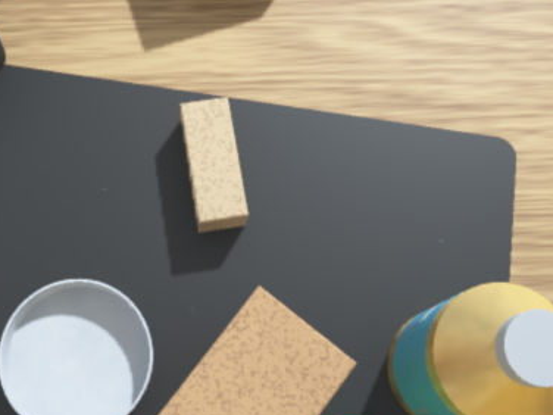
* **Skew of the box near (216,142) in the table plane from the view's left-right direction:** 80 deg
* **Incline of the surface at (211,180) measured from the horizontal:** 0 deg
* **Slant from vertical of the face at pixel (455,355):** 32 deg
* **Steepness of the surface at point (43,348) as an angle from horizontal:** 0 deg
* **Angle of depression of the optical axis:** 77 deg
